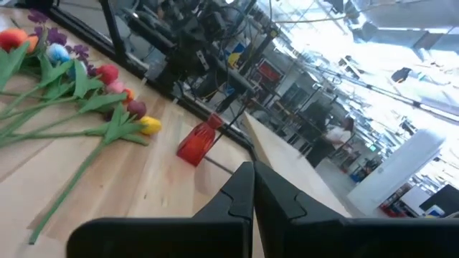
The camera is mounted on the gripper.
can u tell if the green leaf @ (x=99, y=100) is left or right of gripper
left

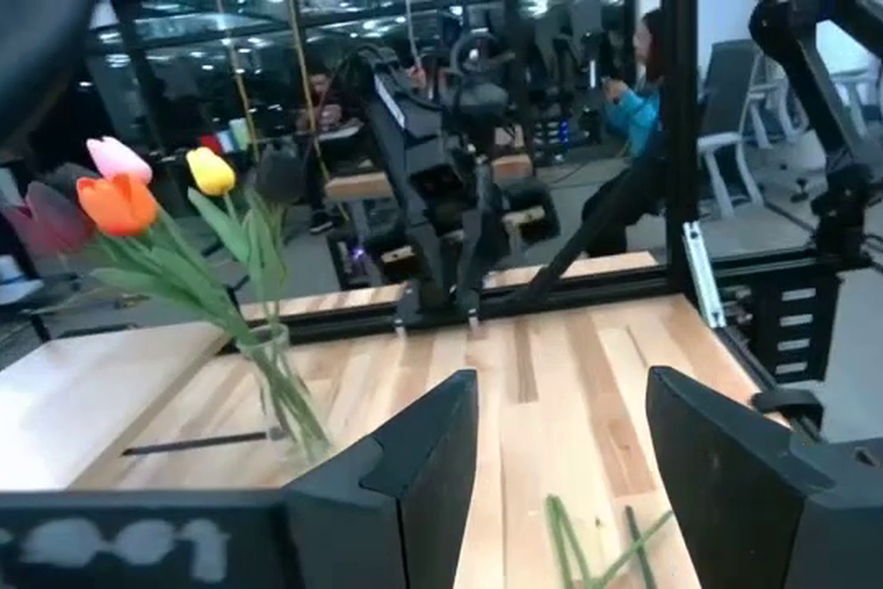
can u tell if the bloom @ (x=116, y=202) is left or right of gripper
left

